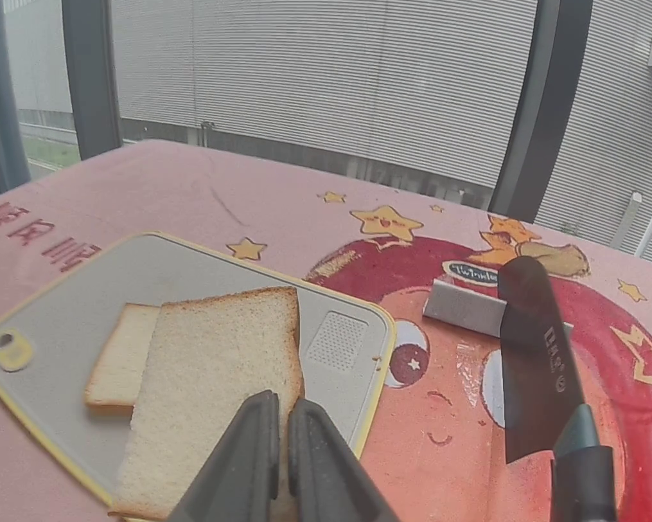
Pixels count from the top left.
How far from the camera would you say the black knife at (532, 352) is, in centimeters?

18.8 centimeters

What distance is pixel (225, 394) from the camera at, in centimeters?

9.2 centimeters

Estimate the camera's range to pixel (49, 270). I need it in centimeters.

24.2 centimeters

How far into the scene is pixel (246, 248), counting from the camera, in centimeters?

31.0 centimeters

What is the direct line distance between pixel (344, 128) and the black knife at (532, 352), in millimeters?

800 millimeters

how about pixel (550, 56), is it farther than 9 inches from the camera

yes

